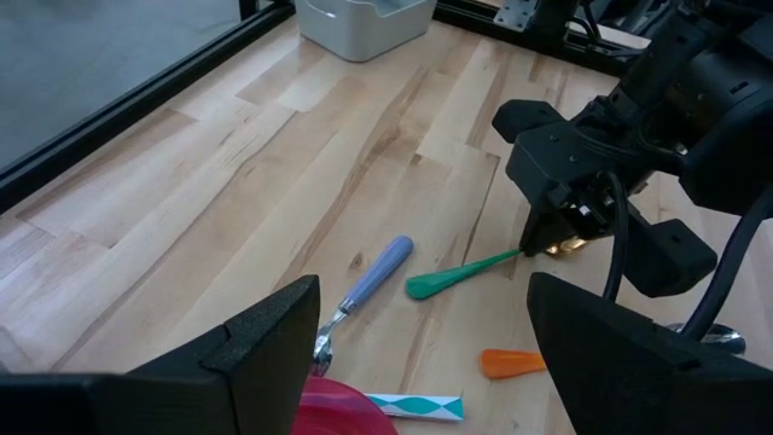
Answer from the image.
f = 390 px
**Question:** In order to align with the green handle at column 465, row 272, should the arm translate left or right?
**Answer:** right

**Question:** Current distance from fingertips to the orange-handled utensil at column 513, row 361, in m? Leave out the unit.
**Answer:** 0.213

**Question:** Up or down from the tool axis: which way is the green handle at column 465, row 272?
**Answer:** down

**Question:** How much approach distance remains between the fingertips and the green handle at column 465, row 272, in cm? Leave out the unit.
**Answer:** 19.9

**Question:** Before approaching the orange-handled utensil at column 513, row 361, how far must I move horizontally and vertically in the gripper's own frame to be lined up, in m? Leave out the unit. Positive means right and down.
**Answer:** (0.081, 0.140)

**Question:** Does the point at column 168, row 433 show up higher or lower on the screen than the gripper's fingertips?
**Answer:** lower

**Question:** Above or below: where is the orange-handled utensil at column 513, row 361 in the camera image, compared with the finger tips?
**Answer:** below

